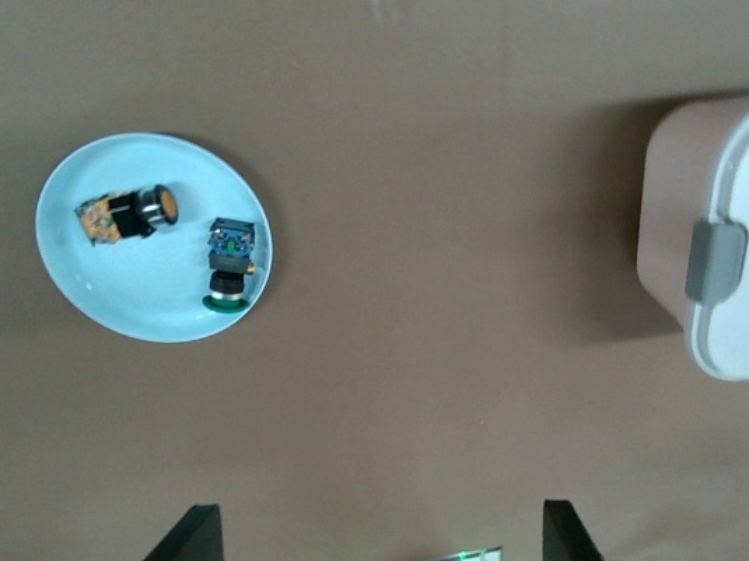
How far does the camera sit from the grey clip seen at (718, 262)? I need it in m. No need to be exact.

Somewhere near 0.39 meters.

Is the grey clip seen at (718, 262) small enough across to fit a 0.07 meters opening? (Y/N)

Y

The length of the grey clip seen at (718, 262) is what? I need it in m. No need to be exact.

That's around 0.06 meters.

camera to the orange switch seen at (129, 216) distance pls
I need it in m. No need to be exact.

That's 0.43 meters.

